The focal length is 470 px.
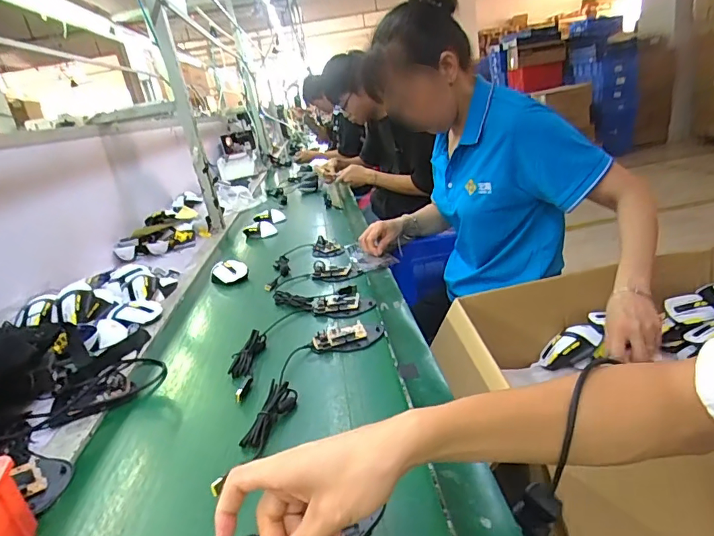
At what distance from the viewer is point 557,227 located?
0.880 metres

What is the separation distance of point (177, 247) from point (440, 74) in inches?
36.61

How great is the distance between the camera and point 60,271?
3.603 feet

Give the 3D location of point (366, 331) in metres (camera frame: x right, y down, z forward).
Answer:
(0.015, 0.096, 0.709)

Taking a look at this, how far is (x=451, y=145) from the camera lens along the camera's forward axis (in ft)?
3.232

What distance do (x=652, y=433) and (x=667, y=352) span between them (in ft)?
1.874

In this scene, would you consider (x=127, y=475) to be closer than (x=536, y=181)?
Yes

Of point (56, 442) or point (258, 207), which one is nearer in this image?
point (56, 442)

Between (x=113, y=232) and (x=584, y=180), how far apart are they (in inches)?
49.82

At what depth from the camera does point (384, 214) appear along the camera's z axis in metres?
1.731

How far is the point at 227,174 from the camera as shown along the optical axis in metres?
2.755

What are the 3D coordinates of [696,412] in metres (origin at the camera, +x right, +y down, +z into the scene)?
(0.259, 0.110, 0.350)

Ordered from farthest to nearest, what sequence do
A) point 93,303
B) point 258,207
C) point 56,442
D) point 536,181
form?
point 258,207 → point 93,303 → point 536,181 → point 56,442

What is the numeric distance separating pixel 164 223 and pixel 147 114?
0.342 meters

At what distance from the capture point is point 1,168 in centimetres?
96.4

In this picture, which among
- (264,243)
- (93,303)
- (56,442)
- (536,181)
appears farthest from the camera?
(264,243)

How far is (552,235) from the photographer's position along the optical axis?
0.894 metres

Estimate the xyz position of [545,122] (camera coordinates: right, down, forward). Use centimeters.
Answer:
(31.8, -24.6, 78.5)

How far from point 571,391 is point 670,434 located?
80 mm

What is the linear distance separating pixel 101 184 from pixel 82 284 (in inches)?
22.10

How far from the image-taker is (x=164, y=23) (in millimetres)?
1434

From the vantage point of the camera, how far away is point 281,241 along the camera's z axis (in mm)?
1431

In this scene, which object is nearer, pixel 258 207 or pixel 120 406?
pixel 120 406
